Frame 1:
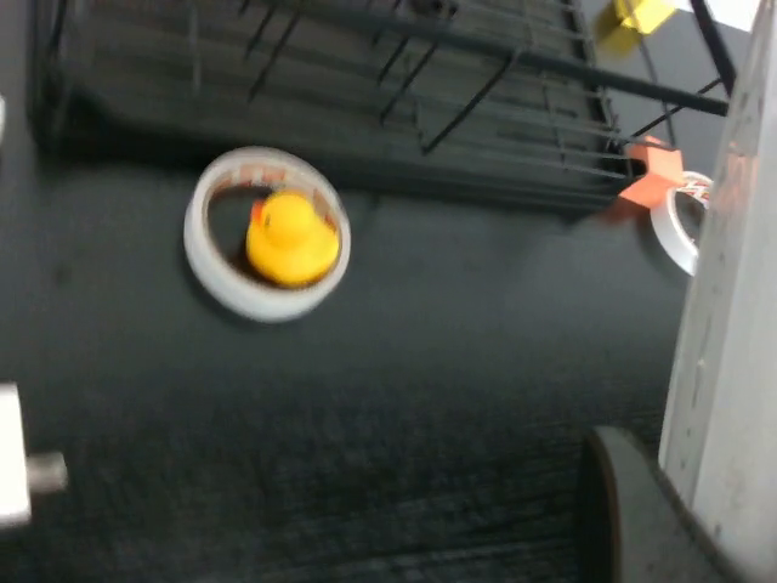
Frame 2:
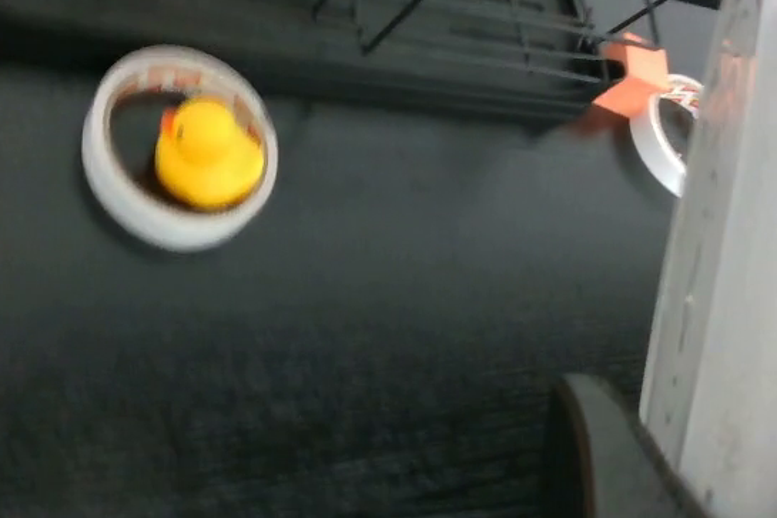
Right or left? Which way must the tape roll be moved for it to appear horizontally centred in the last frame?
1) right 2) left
1) right
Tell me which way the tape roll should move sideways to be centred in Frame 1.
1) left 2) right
2) right
